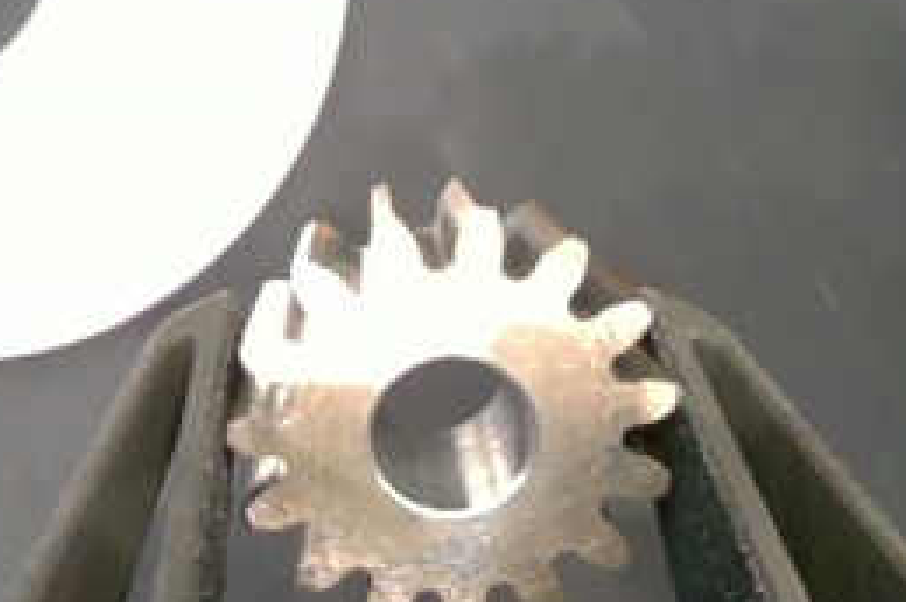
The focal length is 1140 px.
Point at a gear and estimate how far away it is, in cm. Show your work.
Pixel: (439, 502)
Opposite edges: (260, 301), (602, 506)
Span in pixels = √((602 − 260)² + (506 − 301)²) = 399 px
Physical span ≈ 3.7 cm
Distance from the camera = focal length × physical span ÷ span in pixels = 1140 × 3.7 ÷ 399 = 10.6 cm
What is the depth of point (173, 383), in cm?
10.2
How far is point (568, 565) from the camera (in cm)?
20.4
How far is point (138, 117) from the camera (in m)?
0.190
